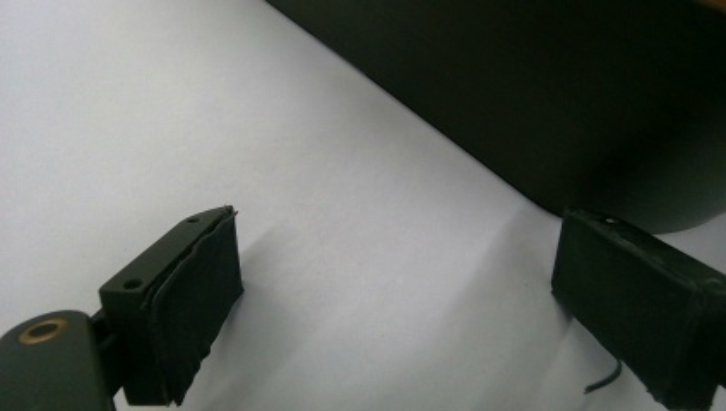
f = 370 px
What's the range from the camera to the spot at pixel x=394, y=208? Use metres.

About 0.110 m.

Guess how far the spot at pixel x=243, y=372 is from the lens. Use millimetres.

About 90 mm.

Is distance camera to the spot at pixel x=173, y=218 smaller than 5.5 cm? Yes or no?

No.

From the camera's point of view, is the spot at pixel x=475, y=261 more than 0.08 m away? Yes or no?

Yes.

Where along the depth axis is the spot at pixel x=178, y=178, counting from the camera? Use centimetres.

About 11.6 cm.

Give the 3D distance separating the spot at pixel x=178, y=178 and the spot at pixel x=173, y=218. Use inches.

About 0.6 in.

